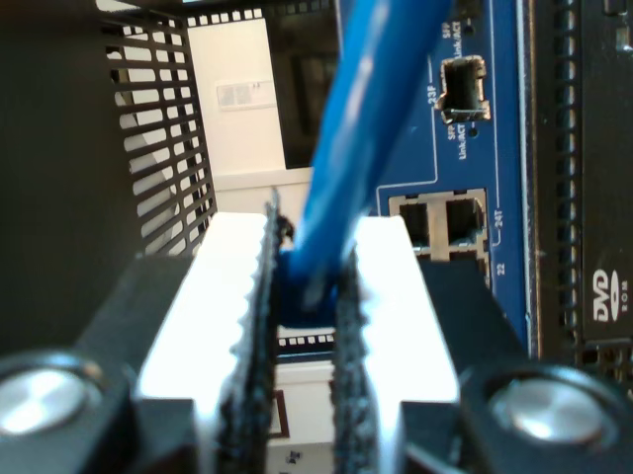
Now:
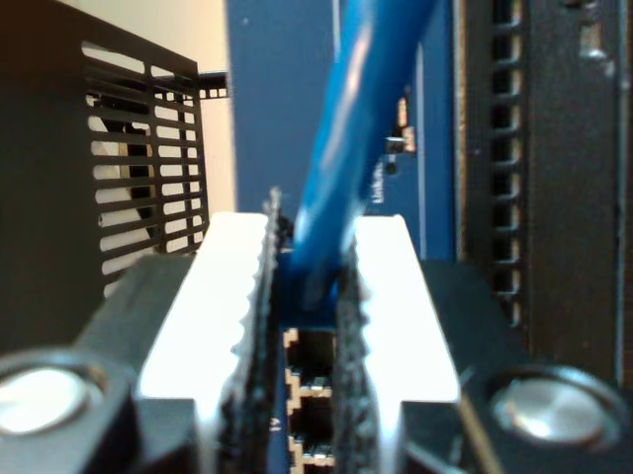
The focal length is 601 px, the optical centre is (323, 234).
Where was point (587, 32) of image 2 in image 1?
[620, 32]
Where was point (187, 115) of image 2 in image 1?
[177, 54]
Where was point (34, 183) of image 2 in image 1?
[78, 141]
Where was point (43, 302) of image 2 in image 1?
[99, 248]
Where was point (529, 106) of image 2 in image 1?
[582, 88]
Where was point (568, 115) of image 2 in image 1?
[608, 93]
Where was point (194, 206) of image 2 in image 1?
[193, 144]
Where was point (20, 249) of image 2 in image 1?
[77, 202]
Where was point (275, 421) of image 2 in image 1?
hidden
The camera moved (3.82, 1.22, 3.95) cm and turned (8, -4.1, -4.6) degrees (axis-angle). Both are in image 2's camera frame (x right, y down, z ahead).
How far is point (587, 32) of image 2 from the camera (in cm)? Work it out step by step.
In image 1: (620, 32)
Lens distortion: small
Corrected for the turn = (620, 32) rotated by (-8, 4.1, 4.6) degrees = (676, 142)
Disparity in y = 142 - 32 = 110 px
Pixels from centre = 142 - 234 = -92 px
Depth = (focal length · move down - pixels from centre · move ahead) / disparity = (601 · 1.22 - (-92) · 3.95) / 110 = (733.22 - (-363.4)) / 110 = 1096.62 / 110 = 10.0 cm
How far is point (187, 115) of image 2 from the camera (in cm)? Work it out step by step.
In image 1: (177, 54)
Lens distortion: small
Corrected for the turn = (177, 54) rotated by (-8, 4.1, 4.6) degrees = (237, 135)
Disparity in x = 237 - 187 = 50 px
Pixels from centre = 237 - 323 = -86 px
Depth = (focal length · move right - pixels from centre · move ahead) / disparity = (601 · 3.82 - (-86) · 3.95) / 50 = (2295.82 - (-339.7)) / 50 = 2635.52 / 50 = 52.7 cm
